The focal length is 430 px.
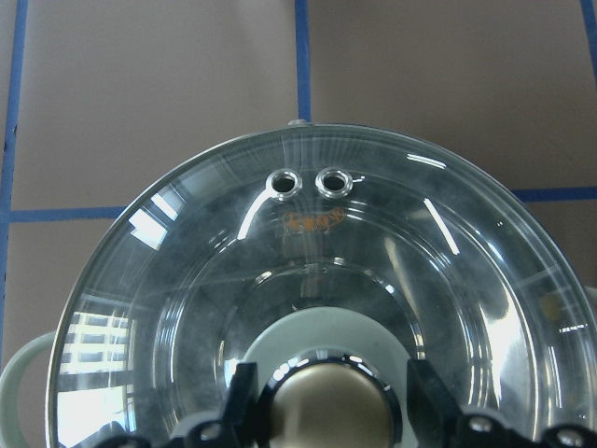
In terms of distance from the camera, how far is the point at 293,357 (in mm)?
155

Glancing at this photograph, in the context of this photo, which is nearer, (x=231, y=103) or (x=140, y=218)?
(x=140, y=218)

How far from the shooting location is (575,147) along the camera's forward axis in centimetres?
33.4

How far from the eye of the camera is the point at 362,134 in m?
0.201

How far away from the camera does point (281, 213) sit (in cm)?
20.5

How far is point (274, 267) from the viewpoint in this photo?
205 millimetres

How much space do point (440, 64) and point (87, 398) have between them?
1.086 ft

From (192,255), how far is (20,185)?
0.758 ft

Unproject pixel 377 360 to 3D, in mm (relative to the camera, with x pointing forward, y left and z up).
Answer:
(153, -26, -50)

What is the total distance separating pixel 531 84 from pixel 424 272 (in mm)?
231

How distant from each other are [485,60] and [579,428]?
0.313 meters

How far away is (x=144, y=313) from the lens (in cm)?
19.8

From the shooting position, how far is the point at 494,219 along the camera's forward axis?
19.1 cm

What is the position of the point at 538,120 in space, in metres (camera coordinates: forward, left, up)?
(0.339, -0.185, 0.079)

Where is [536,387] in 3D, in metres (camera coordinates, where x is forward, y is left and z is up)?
(0.185, -0.100, -0.072)

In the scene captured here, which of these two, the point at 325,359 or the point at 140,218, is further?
the point at 140,218

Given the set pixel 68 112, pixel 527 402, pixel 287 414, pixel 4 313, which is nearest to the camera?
pixel 287 414

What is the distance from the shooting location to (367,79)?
349mm

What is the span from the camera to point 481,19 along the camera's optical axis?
35.3 centimetres

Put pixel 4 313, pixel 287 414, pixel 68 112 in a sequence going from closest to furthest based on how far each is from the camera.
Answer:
1. pixel 287 414
2. pixel 4 313
3. pixel 68 112

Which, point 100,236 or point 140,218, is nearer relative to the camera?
point 140,218

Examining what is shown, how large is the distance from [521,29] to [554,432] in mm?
342

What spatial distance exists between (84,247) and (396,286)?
0.253m
